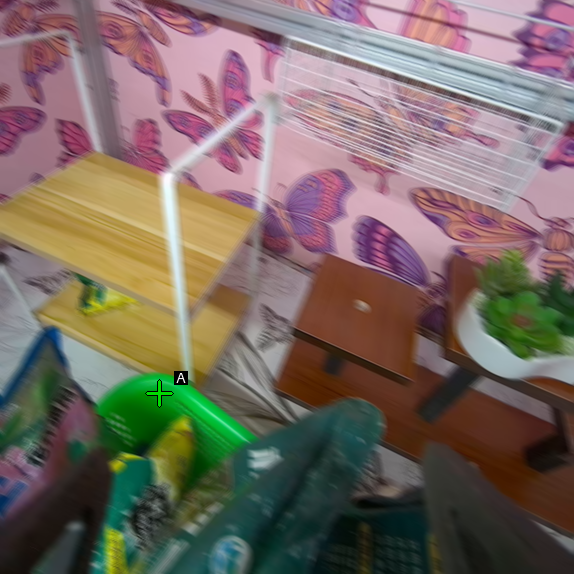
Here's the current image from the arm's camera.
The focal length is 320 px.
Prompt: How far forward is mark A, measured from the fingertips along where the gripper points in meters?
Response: 0.236 m.

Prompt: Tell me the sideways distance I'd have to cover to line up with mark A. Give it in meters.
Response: 0.137 m left.

